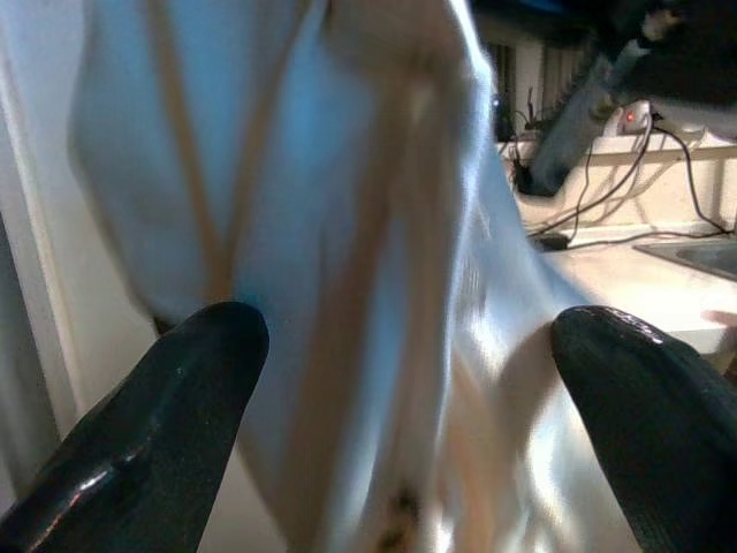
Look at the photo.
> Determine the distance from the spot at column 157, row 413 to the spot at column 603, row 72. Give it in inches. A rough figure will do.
4 inches
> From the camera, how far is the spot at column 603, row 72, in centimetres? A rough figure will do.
9 centimetres
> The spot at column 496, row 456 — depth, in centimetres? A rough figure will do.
10 centimetres
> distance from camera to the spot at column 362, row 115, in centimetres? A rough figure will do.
9 centimetres
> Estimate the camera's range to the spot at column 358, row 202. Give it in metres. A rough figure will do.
0.09 metres
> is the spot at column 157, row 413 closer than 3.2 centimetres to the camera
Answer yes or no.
No
